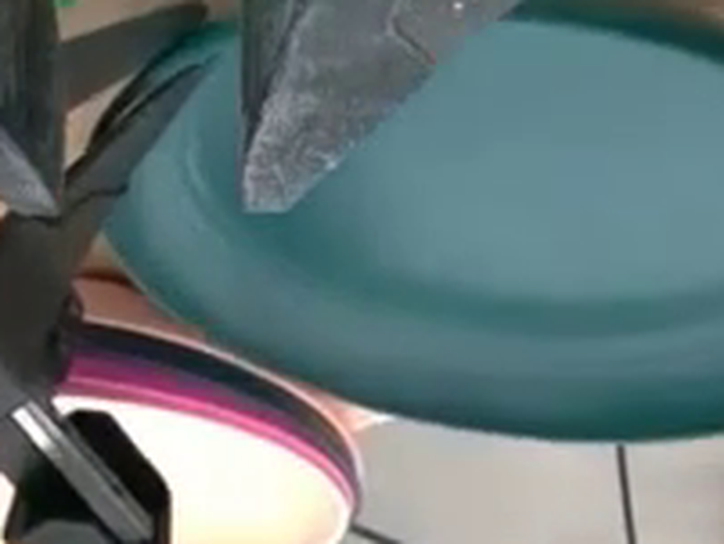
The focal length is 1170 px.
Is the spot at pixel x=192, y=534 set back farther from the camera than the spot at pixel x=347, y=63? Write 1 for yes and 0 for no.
1

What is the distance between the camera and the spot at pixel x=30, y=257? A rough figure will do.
240mm

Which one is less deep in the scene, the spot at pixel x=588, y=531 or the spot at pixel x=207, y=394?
The spot at pixel x=207, y=394

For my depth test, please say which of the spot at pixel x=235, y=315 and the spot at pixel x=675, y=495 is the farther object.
The spot at pixel x=675, y=495

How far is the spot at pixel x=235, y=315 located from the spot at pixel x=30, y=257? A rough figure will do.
117mm

